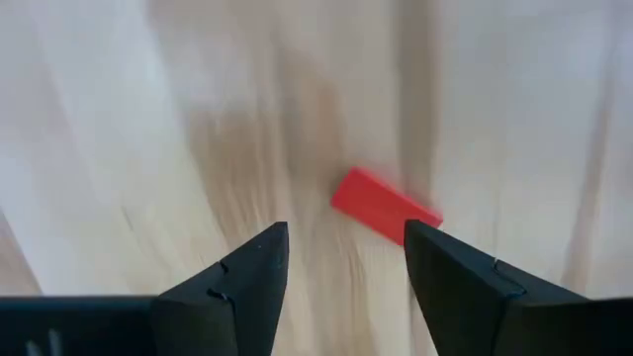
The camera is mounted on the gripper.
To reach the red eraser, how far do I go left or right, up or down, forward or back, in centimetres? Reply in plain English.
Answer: To get to the red eraser: 1.0 cm to the right, 0.1 cm up and 3.1 cm forward.
